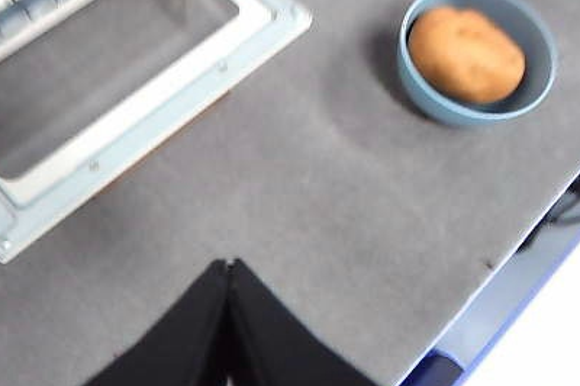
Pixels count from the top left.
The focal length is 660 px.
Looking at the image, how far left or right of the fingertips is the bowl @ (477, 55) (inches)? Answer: 7.5 to the right
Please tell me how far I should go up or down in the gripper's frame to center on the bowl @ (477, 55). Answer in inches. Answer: 1.5 down
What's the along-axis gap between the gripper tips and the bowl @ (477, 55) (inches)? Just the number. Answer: 15.5
